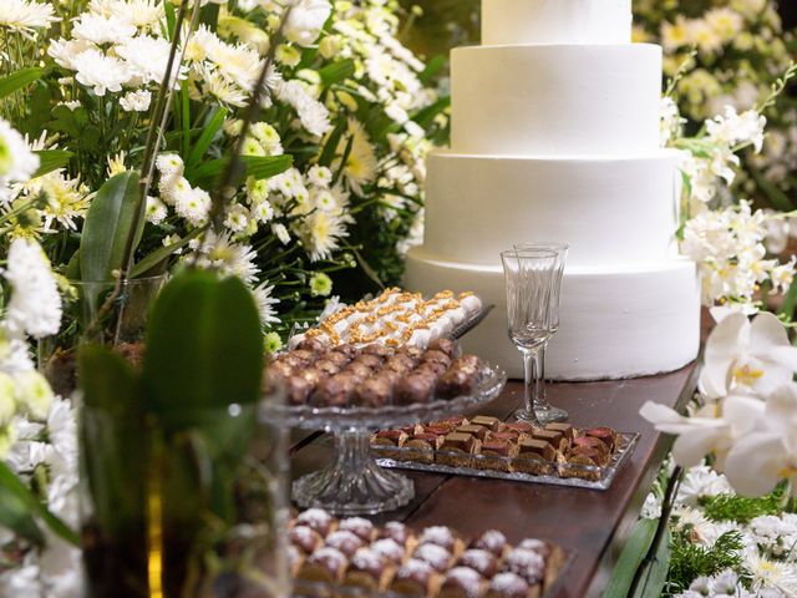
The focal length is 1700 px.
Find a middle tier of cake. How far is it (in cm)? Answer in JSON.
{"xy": [552, 206], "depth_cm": 211.3}
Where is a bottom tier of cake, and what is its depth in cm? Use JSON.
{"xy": [589, 315], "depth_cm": 211.5}
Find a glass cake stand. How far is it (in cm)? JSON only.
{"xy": [354, 447], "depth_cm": 164.5}
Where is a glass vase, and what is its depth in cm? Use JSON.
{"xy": [97, 325], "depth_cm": 154.9}
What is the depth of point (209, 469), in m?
1.204
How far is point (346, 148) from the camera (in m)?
2.258
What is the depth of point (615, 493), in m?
1.670
